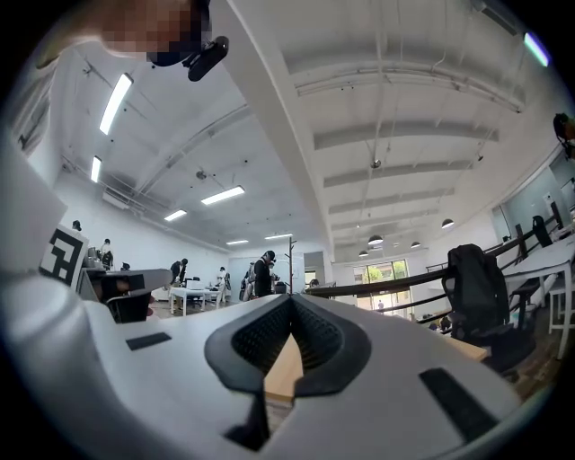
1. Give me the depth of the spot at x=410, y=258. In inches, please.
214.6 in
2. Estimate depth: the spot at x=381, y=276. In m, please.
5.830 m
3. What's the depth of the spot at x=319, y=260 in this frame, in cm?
626.5 cm
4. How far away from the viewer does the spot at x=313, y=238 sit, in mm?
6680 mm
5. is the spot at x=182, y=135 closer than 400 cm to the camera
Yes
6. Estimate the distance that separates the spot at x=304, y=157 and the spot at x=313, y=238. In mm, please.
5674 mm
